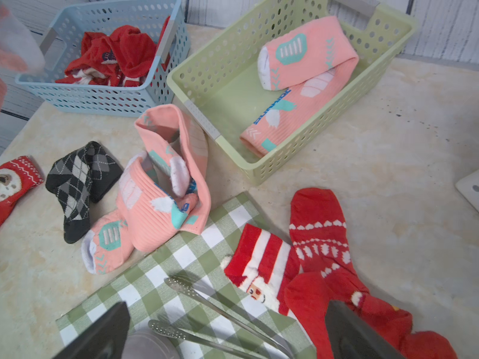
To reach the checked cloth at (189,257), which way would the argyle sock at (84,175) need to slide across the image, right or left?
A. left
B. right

B

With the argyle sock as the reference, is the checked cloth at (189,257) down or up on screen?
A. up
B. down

B

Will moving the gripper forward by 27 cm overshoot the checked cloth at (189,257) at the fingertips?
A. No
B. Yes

B

